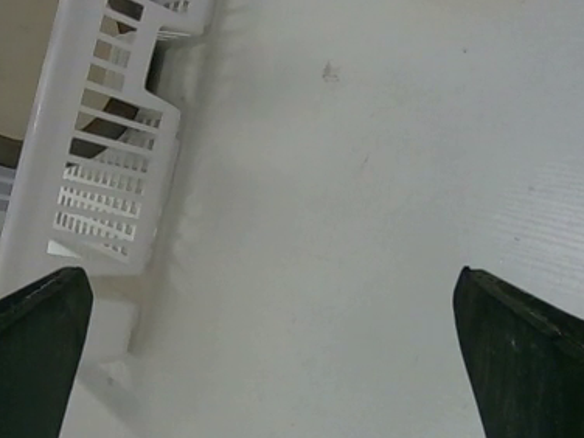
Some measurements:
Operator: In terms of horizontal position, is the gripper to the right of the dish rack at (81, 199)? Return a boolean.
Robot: true
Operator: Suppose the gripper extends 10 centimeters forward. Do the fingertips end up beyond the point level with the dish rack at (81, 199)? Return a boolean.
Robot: false
